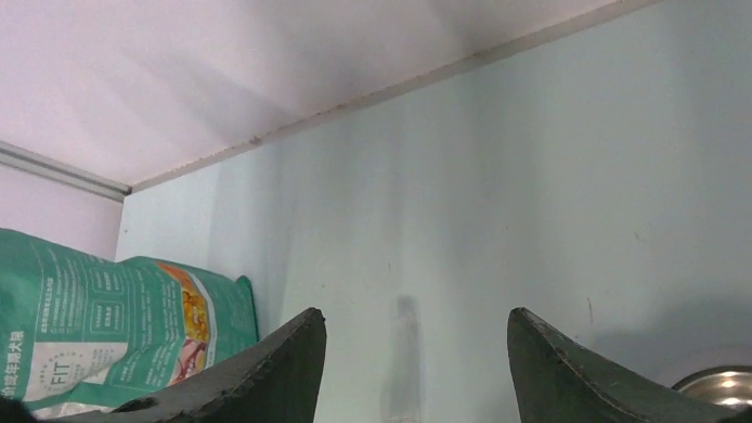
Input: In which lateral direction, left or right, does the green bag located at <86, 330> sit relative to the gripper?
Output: left
